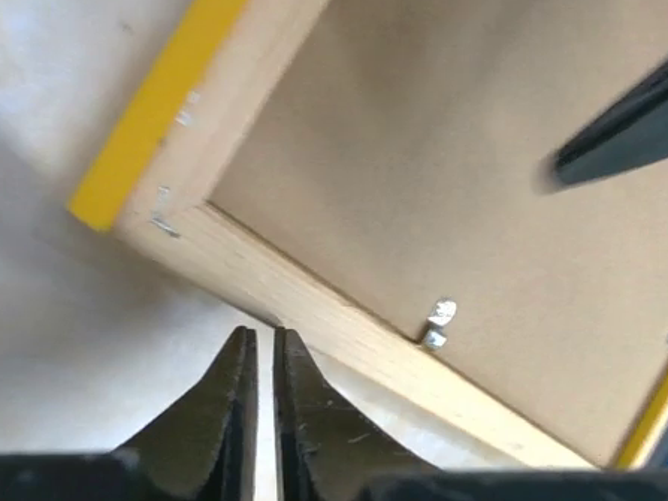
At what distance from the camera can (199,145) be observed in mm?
120

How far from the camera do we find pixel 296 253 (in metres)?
0.16

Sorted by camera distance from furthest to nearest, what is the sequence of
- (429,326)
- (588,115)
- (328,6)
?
(588,115), (429,326), (328,6)

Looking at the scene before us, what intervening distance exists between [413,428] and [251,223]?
11.6 cm

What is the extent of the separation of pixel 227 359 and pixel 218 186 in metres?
0.04

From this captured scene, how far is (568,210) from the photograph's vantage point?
241 mm

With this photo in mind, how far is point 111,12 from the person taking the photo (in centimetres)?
12.0

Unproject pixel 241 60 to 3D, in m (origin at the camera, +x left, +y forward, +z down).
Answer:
(0.018, 0.121, -0.036)

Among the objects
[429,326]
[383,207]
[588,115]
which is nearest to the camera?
[383,207]

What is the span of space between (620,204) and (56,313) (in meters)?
0.22

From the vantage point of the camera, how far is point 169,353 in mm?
154

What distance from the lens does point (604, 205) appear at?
0.845 feet

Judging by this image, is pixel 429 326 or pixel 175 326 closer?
pixel 175 326

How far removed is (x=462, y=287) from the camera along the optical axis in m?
0.21

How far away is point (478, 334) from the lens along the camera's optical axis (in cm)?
22.7

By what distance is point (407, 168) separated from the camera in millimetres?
177

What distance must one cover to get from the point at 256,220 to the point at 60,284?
0.148ft

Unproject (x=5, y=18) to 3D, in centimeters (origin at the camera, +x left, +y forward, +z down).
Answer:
(5.8, 10.9, -4.1)

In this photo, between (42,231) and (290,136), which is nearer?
(42,231)

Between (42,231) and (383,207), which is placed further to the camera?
(383,207)

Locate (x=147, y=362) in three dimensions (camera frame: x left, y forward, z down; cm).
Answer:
(4.5, 15.0, 2.7)

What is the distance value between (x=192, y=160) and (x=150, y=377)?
0.197 ft

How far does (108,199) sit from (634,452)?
1.057 ft
